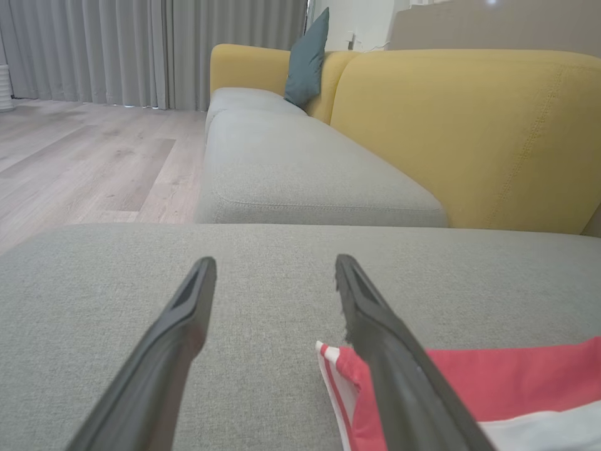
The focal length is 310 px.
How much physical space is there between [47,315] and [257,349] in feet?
0.607

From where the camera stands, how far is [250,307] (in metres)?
0.276

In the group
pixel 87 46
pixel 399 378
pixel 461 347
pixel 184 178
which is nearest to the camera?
pixel 399 378

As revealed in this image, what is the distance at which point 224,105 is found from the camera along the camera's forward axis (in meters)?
1.621

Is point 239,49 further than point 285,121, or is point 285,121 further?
point 239,49

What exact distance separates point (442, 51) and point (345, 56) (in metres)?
0.811

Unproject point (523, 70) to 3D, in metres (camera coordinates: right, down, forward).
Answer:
(0.450, -0.313, 0.651)

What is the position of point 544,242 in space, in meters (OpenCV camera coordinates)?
(0.403, 0.029, 0.528)

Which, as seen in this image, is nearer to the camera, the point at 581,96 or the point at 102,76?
the point at 581,96

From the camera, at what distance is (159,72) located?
10.239 ft

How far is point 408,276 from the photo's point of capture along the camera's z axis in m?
0.355

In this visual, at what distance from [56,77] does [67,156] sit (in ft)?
7.026

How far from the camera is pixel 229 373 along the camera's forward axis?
0.705 feet

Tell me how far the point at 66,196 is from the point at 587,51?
1766 mm

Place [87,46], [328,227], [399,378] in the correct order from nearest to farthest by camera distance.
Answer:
[399,378]
[328,227]
[87,46]

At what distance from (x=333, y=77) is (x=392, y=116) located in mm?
709

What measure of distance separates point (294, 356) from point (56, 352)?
0.183 metres

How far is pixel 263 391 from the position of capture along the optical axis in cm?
20.7

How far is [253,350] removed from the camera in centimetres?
23.5

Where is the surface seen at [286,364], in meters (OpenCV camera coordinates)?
(-0.011, 0.106, 0.228)

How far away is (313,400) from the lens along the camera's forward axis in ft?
0.681

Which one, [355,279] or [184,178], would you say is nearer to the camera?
[355,279]

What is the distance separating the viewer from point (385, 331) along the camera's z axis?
2.93 inches
